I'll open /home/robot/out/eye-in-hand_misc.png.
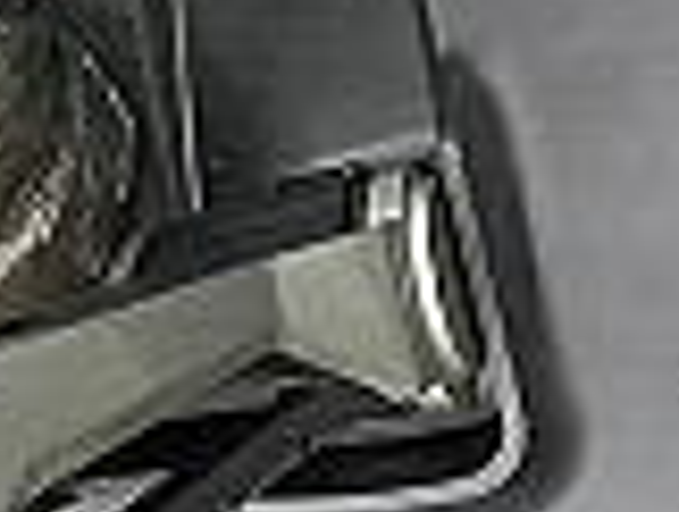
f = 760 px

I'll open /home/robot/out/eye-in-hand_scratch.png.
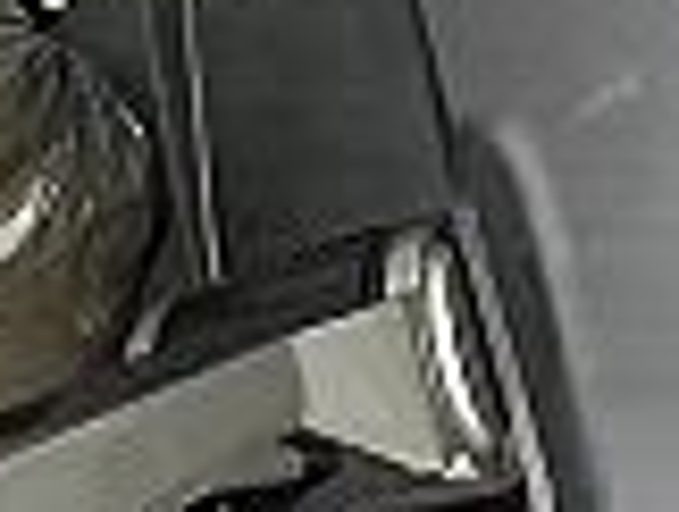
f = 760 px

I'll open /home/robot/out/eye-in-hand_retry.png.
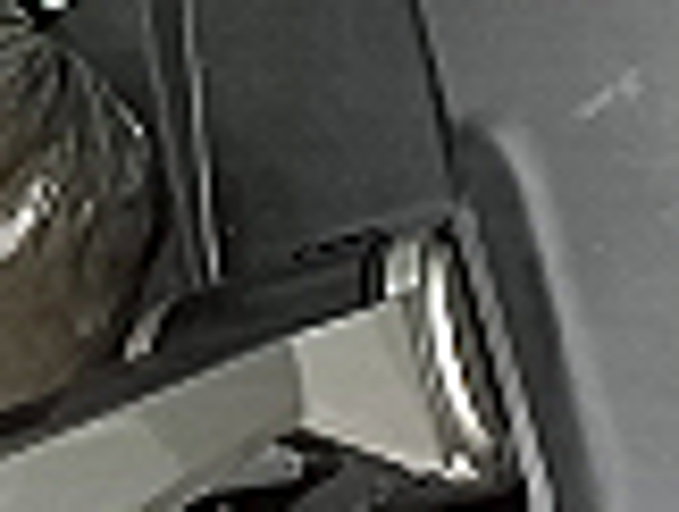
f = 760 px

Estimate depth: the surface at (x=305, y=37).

Depth: 46.7cm.

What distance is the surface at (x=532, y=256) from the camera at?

It's roughly 39.3cm from the lens.

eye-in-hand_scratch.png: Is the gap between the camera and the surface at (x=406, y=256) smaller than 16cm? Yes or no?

No

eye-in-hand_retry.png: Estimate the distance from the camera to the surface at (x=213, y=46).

Looks like 49.9cm.

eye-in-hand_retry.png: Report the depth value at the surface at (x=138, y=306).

Estimated at 41.0cm.

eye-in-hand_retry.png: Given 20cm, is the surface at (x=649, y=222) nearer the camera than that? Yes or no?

No

